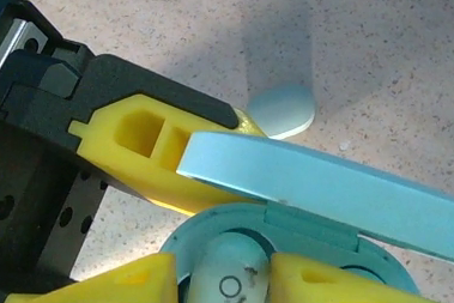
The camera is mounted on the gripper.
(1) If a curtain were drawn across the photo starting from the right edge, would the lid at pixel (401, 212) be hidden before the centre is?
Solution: yes
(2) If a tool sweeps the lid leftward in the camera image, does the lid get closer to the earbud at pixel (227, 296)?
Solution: yes
